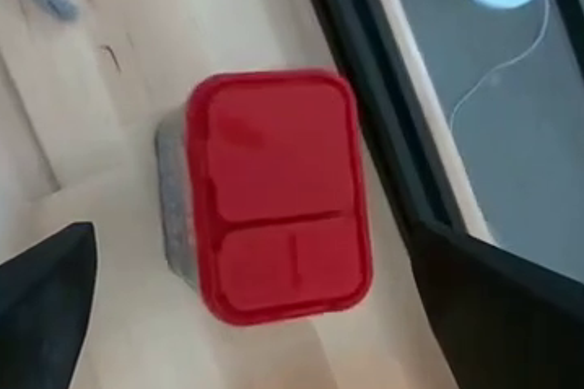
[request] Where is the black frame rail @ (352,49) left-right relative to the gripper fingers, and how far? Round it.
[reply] right: 5 cm
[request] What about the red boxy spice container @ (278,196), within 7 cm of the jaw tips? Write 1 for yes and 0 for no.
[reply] 1
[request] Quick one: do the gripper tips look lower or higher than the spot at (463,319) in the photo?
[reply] higher
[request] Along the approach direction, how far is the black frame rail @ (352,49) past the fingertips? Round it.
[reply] roughly 14 cm
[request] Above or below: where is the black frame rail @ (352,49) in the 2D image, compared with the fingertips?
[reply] above
